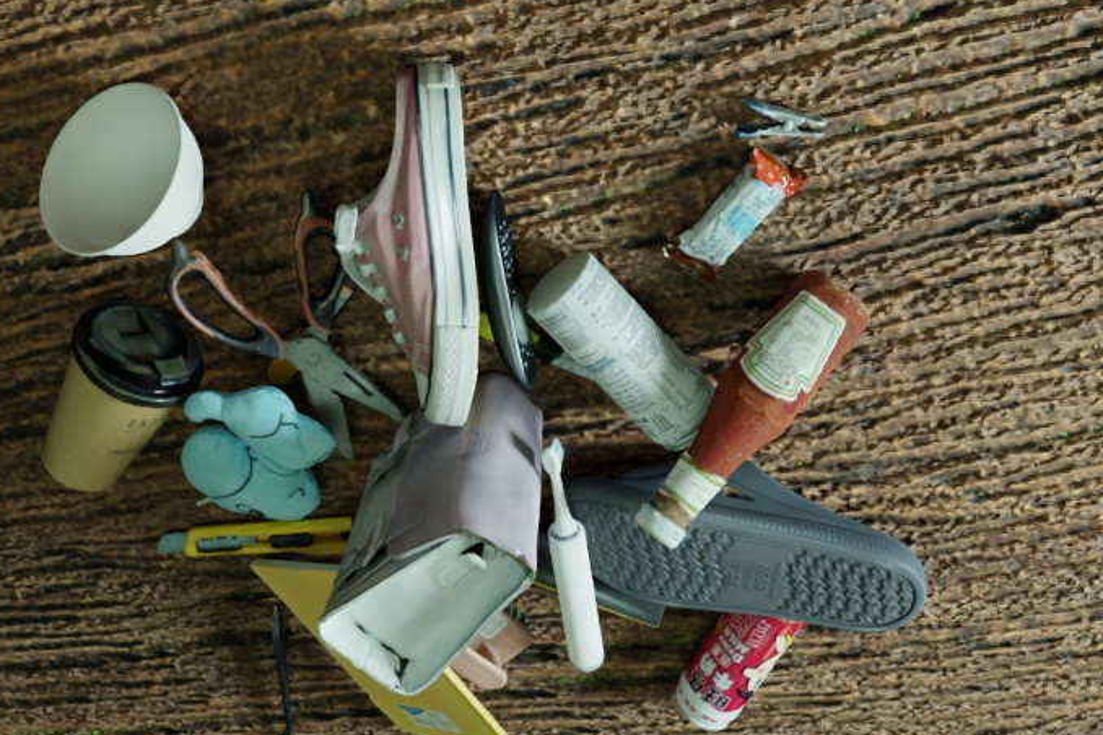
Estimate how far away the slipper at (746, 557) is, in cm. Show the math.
Edges: (576, 517), (920, 562)
Actual size across the line of sight: about 24.9 cm
Size in pixels = sqrt((920 - 576)^2 + (562 - 517)^2) = 347 px
Focal length: about 1490 px
Depth = focal length * actual size / size in pixels = 1490 * 24.9 / 347 = 106.9 cm
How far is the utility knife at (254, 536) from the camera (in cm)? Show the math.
Edges: (160, 538), (348, 535)
Actual size across the line of sight: about 14.4 cm
Size in pixels = sqrt((348 - 160)^2 + (538 - 535)^2) = 188 px
Depth = focal length * actual size / size in pixels = 1490 * 14.4 / 188 = 114.1 cm
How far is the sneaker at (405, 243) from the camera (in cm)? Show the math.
Edges: (407, 68), (439, 425)
Actual size across the line of sight: about 23.2 cm
Size in pixels = sqrt((439 - 407)^2 + (425 - 68)^2) = 358 px
Depth = focal length * actual size / size in pixels = 1490 * 23.2 / 358 = 96.6 cm
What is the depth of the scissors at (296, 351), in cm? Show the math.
Edges: (304, 193), (392, 420)
Actual size across the line of sight: about 16.7 cm
Size in pixels = sqrt((392 - 304)^2 + (420 - 193)^2) = 243 px
Depth = focal length * actual size / size in pixels = 1490 * 16.7 / 243 = 102.4 cm
